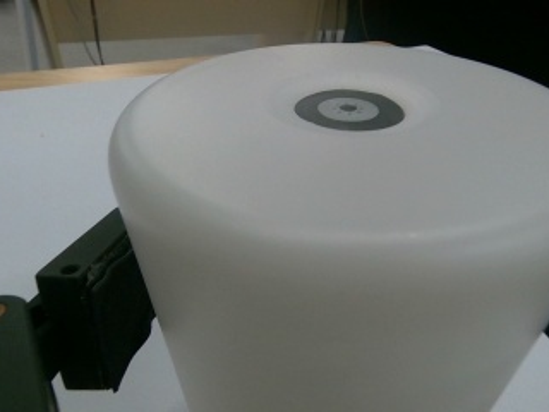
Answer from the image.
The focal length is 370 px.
how far apart point (52, 109) and the cup at (359, 241)
Report lengths in centimetres.
33.3
What is the depth value of point (52, 109), in centimetres?
30.6
Estimate depth: point (12, 96). Report lengths in centimetres.
31.5
i need the depth for the cup at (359, 241)
Report lengths in centimetres.
4.4
Pick the farther one: point (100, 119) or point (76, 50).
point (76, 50)
What distance separates point (14, 102) from the camera, in centimetres?
30.9
Under 30 centimetres from the camera, point (2, 289)? Write 1 for yes and 0 for no.
1
